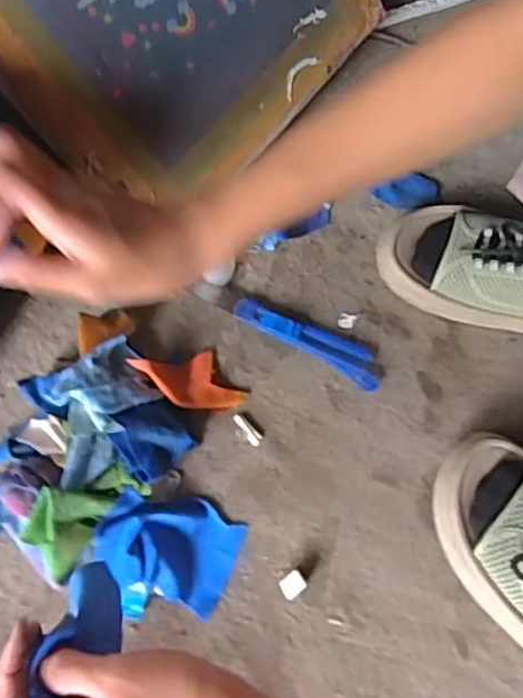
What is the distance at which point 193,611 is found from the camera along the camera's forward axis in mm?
552

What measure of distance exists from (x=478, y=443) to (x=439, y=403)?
1.90 inches

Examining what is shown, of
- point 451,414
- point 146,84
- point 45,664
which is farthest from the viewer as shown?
point 451,414

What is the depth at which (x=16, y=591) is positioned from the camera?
542 millimetres

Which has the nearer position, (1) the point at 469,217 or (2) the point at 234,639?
(2) the point at 234,639

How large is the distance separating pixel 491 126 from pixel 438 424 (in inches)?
12.45

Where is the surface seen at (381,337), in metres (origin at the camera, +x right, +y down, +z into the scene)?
(0.102, -0.018, 0.613)

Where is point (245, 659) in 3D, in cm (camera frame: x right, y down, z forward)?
(-1.8, 21.6, 54.9)

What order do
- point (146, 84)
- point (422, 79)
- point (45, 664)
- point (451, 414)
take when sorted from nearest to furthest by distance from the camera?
point (422, 79), point (45, 664), point (146, 84), point (451, 414)

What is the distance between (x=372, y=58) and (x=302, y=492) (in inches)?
17.79

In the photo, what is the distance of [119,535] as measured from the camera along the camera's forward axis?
53.0 cm

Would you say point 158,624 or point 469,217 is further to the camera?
point 469,217

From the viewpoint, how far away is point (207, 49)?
560 millimetres

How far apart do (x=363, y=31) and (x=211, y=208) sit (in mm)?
441

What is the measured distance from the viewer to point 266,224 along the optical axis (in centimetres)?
33.2

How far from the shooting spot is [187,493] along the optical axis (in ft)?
1.875

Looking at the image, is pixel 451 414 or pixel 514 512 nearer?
pixel 514 512

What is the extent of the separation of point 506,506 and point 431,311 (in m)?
0.165

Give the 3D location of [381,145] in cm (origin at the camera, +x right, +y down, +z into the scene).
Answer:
(6.0, -10.4, 32.7)

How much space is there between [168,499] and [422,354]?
25.0 cm

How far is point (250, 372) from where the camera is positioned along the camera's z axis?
592mm

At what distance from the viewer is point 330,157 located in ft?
1.072

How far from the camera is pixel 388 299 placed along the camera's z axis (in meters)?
0.620
